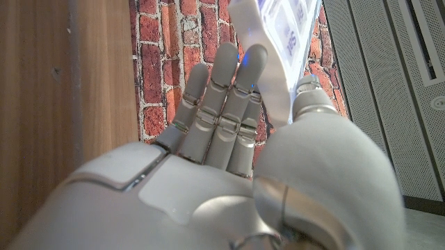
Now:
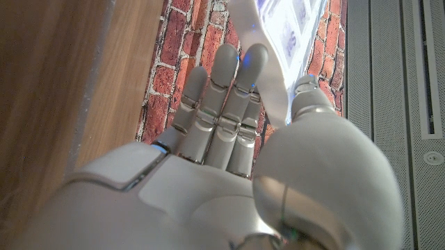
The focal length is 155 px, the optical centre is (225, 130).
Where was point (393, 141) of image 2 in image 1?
[396, 96]
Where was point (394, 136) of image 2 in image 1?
[396, 91]
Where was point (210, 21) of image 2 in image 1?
[184, 43]
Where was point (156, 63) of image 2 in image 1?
[142, 106]
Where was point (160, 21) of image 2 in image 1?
[134, 61]
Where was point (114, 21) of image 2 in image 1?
[85, 103]
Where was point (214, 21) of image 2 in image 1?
[188, 41]
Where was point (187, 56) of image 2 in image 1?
[171, 87]
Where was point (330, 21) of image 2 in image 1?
out of view
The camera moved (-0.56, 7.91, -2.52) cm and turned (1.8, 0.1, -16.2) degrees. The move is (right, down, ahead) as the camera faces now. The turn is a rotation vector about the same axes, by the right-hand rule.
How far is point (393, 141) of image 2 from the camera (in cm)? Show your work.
Same point in image 1: (396, 96)
Lens distortion: small
Without the rotation = (396, 96) rotated by (-1.8, -0.1, 16.2) degrees = (397, 150)
Shift in y = 150 - 141 = 9 px, too small to triangulate
Depth by eye ~ 106.6 cm
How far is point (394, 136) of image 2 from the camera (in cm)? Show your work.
Same point in image 1: (396, 91)
Lens distortion: small
Without the rotation = (396, 91) rotated by (-1.8, -0.1, 16.2) degrees = (398, 145)
Shift in y = 145 - 136 = 9 px, too small to triangulate
Depth by eye ~ 106.6 cm
